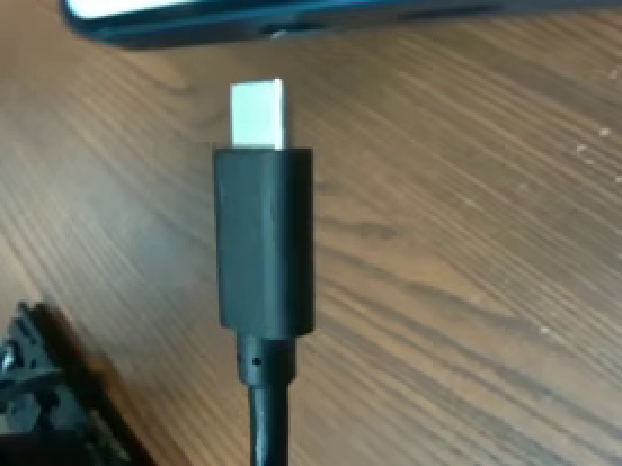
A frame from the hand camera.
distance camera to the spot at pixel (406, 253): 0.338 m
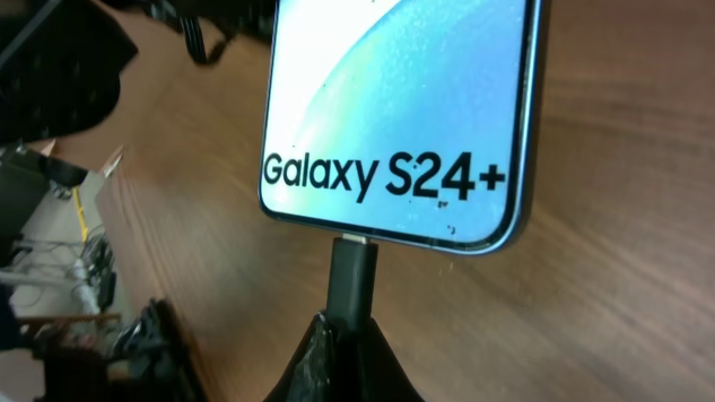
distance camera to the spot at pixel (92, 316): 2.619 m
